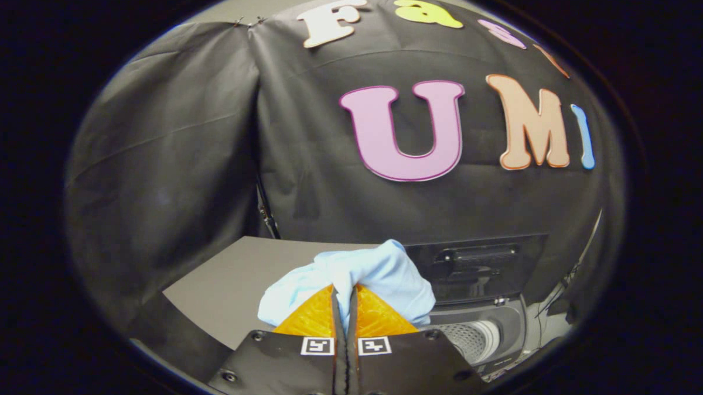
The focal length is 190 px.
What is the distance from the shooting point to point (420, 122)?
1.379 ft

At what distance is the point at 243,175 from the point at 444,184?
54.3cm

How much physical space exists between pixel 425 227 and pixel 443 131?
1.009ft

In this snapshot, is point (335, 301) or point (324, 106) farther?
point (324, 106)

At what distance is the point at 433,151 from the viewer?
1.430 ft

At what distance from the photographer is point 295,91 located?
0.47 meters

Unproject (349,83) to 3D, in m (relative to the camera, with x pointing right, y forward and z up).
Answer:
(-0.004, 0.433, 0.355)

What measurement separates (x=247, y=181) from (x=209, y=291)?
1.183 feet

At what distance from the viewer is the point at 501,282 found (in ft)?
0.95

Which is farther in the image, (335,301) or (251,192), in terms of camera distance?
(251,192)

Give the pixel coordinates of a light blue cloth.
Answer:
(380, 272)

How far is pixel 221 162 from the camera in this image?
0.39 m

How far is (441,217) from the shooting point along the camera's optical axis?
49.4 centimetres

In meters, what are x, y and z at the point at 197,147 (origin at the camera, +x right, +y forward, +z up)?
(-0.360, 0.329, 0.144)

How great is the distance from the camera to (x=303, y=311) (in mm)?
85

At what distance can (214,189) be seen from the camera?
387 mm

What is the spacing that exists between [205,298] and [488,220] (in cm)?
69.6

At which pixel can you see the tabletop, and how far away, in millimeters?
(234, 284), 260 millimeters

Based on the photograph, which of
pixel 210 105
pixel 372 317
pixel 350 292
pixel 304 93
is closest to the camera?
pixel 372 317
